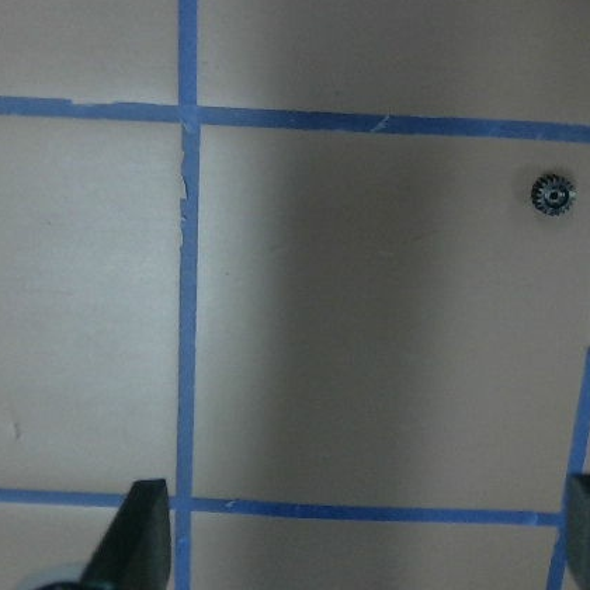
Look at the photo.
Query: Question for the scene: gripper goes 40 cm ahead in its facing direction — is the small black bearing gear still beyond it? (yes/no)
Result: No.
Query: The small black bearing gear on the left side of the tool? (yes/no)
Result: No.
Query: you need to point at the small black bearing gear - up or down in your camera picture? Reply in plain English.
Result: That's a move up.
